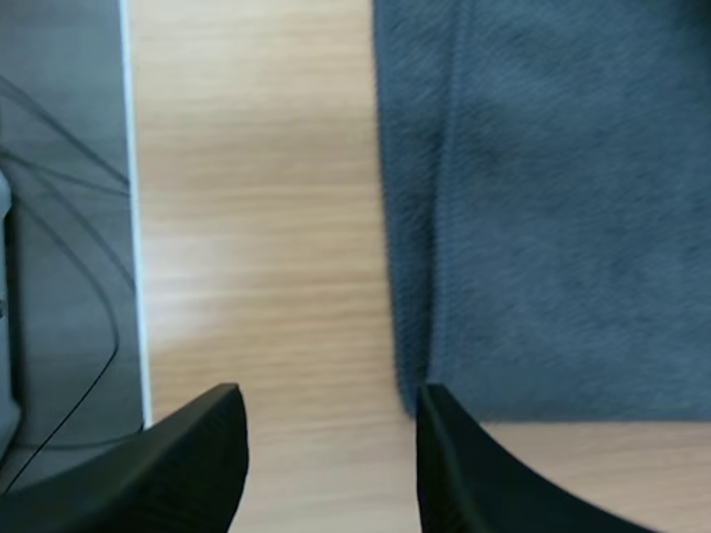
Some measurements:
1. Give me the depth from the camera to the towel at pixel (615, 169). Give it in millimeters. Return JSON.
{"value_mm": 175}
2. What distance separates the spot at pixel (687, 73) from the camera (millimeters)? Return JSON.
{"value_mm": 175}
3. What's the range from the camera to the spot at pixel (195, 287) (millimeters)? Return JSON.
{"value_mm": 166}
